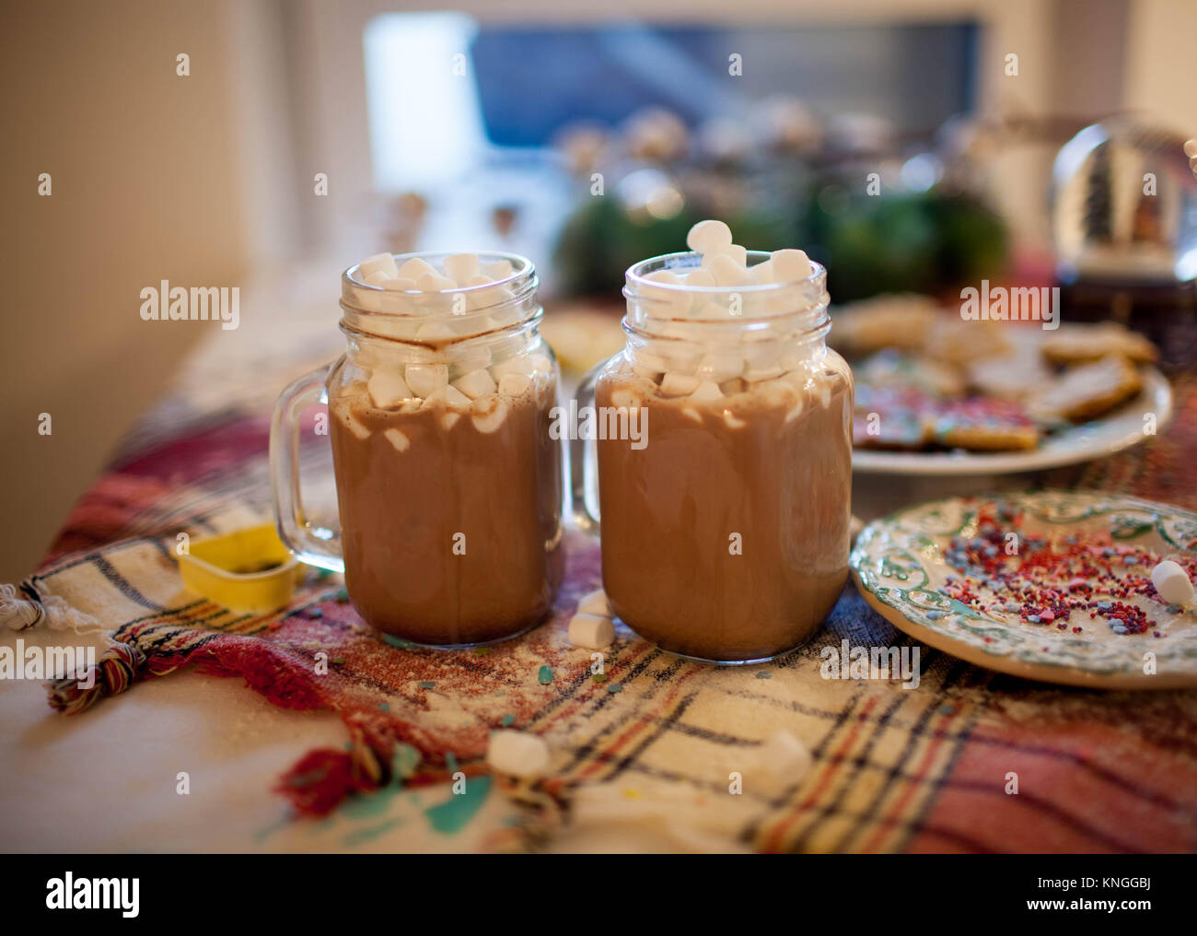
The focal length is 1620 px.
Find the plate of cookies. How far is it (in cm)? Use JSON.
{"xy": [992, 389], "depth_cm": 86.5}
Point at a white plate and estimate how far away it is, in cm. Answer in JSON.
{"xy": [1046, 451], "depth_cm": 74.3}
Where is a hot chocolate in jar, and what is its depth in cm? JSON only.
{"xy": [722, 451], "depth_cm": 60.1}
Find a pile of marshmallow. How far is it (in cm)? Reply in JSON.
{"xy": [714, 352], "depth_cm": 60.5}
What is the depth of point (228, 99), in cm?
118.9
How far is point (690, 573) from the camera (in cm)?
61.8
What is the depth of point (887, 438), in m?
0.76
